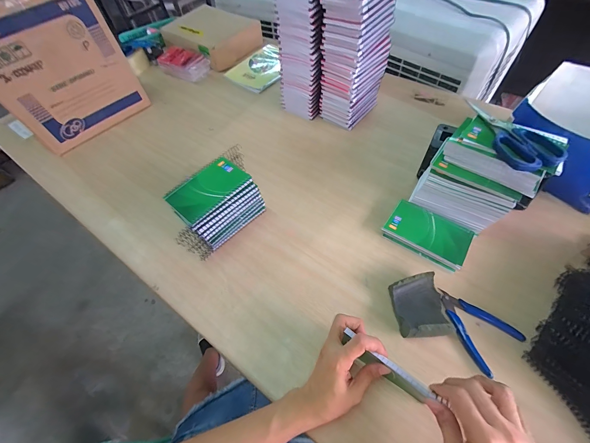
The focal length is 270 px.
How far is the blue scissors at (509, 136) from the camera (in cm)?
42.5
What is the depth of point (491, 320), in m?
0.417
